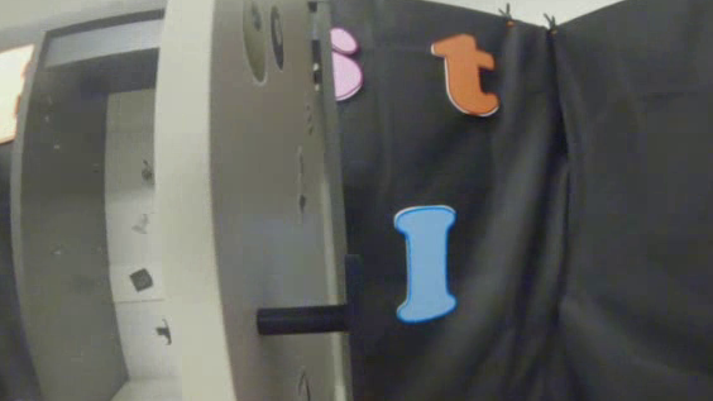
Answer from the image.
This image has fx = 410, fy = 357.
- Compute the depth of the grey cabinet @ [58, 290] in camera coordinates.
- Seen from the camera, the grey cabinet @ [58, 290] lies at a depth of 40.7 centimetres.
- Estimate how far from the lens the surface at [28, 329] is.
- Seen from the camera, the surface at [28, 329] lies at a depth of 31.6 centimetres.
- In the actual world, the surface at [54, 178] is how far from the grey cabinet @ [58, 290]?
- The surface at [54, 178] and the grey cabinet @ [58, 290] sit about 16.5 centimetres from each other.
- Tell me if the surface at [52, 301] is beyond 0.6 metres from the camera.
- no
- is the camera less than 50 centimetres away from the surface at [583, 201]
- no
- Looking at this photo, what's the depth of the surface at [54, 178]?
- In camera coordinates, the surface at [54, 178] has a depth of 43.8 centimetres.
